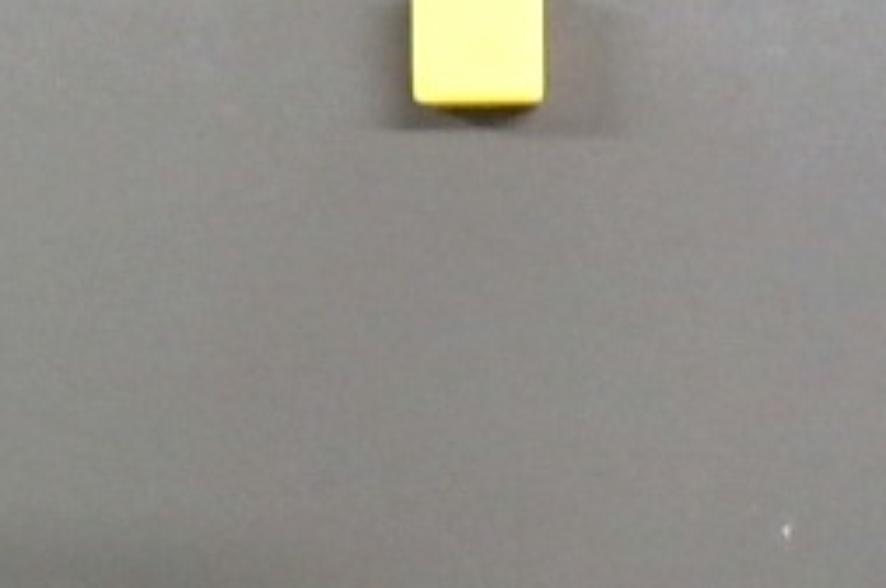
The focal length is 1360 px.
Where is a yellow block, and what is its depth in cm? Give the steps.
Location: (474, 15)
Edges: (414, 36), (544, 36)
Apparent size = 544 - 414 = 130 px
Physical size ~ 4.9 cm
Distance from the camera = focal length * physical size / apparent size = 1360 * 4.9 / 130 = 51.3 cm
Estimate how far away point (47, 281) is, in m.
0.587
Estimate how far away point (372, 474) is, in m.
0.596
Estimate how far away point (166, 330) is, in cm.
58.9
